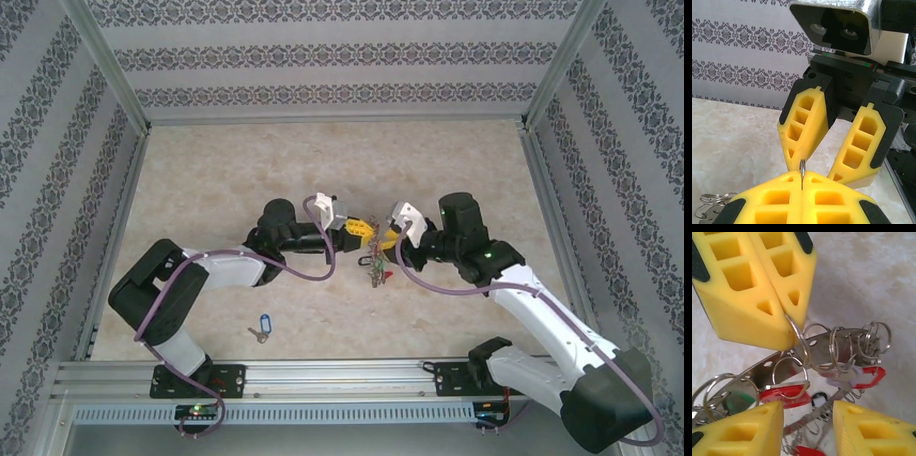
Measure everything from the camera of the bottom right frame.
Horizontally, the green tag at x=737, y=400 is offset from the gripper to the left.
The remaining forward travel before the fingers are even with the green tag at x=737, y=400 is 0.027 m.
